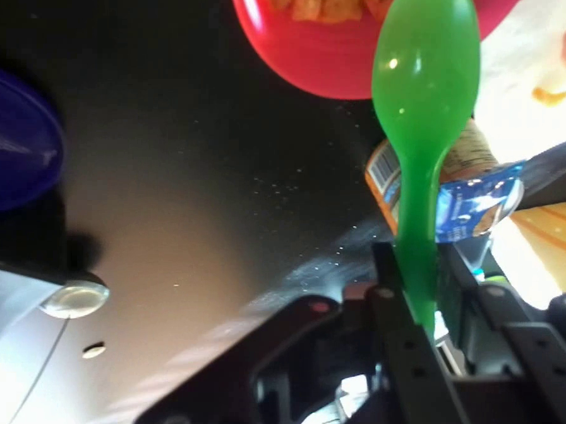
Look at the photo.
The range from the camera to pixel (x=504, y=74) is 28 centimeters.
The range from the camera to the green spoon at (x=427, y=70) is 14 centimeters.
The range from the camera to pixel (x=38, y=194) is 25 centimeters.
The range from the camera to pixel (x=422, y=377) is 8 centimeters.
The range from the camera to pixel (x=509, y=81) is 28 centimeters.
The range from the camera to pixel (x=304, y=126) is 27 centimeters.
